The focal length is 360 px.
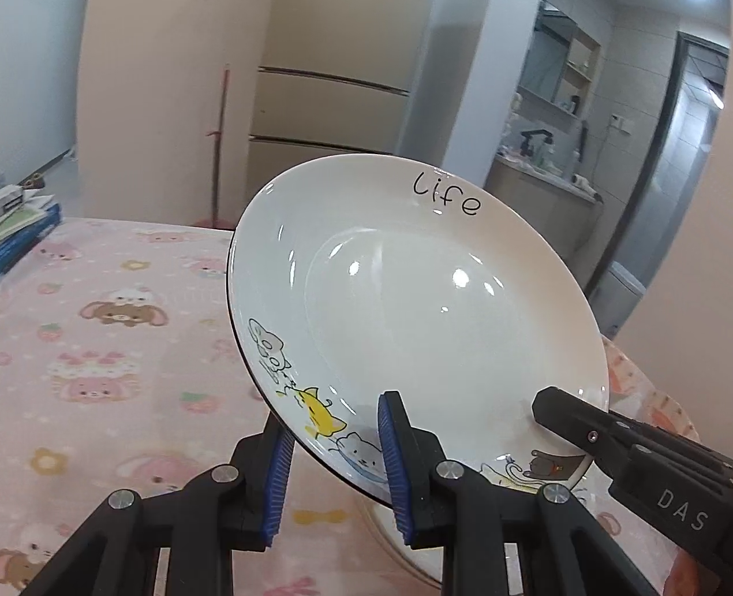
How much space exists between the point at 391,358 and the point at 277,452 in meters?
0.080

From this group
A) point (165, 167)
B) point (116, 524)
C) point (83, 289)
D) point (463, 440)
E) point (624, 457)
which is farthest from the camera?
point (165, 167)

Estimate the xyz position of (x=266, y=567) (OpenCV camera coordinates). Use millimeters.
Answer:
(-56, 162, 161)

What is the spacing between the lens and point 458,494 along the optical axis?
68 millimetres

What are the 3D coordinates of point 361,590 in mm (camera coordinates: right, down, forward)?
(1, 178, 162)

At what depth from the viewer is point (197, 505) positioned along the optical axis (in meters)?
0.060

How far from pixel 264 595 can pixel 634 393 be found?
0.402 meters

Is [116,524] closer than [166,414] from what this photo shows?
Yes

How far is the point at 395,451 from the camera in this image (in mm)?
89

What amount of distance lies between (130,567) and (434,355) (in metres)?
0.149

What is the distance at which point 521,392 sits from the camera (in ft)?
0.549

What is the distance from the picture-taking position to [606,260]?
184.8 centimetres

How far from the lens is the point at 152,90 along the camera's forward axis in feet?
3.928

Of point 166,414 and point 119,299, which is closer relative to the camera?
point 166,414

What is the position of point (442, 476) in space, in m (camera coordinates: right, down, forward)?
(0.019, 0.042, 0.075)

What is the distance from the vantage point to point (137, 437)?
20.3 cm

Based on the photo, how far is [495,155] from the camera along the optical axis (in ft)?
4.895

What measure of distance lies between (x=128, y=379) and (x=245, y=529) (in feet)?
0.814

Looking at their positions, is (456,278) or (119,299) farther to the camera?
(119,299)

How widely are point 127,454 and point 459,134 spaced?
1.484 meters

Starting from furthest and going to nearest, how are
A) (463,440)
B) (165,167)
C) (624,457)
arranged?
(165,167)
(463,440)
(624,457)

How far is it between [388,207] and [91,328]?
0.294 m

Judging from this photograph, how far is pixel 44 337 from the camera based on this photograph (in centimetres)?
23.3
